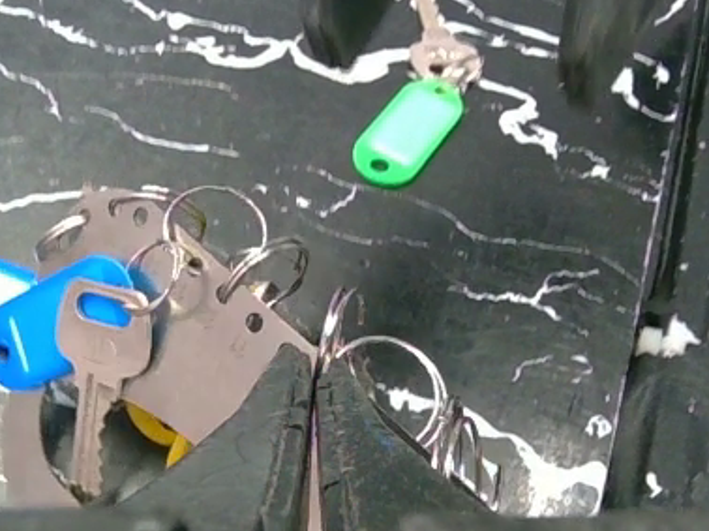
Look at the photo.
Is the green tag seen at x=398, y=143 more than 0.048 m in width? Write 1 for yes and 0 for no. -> 0
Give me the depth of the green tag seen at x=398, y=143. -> 0.260 m.
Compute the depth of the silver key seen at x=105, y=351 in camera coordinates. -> It's about 0.167 m away.
